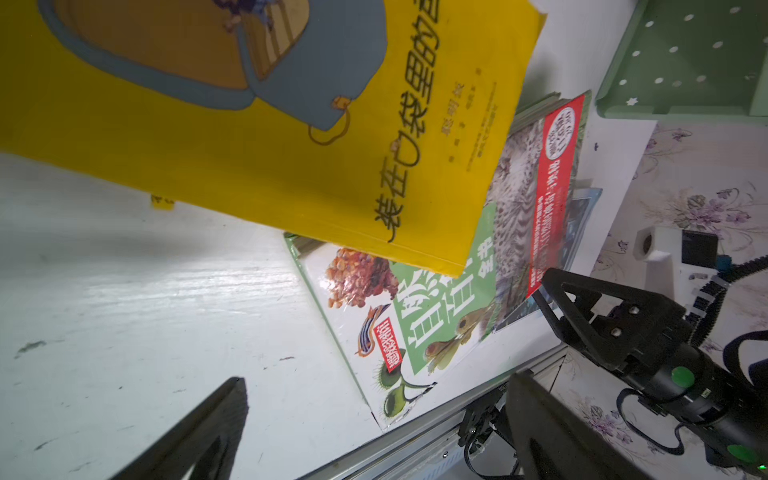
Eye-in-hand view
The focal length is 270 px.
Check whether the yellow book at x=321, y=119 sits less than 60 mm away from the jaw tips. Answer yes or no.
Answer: no
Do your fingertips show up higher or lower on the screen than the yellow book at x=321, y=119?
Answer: lower
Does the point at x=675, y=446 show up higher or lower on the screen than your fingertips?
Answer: lower
